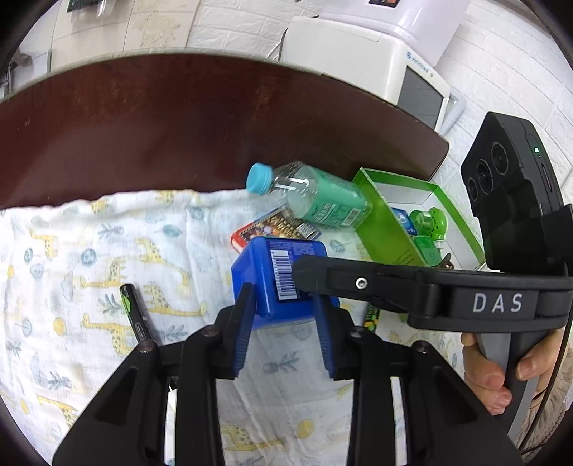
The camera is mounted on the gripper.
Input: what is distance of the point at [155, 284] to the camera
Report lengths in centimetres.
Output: 16.4 cm
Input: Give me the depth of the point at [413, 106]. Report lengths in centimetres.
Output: 27.8 cm
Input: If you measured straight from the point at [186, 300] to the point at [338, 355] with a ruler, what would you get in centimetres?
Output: 14.4 cm
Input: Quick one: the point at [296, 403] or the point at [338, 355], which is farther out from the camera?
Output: the point at [296, 403]
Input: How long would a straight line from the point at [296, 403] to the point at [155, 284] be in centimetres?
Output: 15.7 cm
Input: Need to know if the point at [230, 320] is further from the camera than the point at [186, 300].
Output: no
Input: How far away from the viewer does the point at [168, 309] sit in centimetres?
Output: 15.6 cm
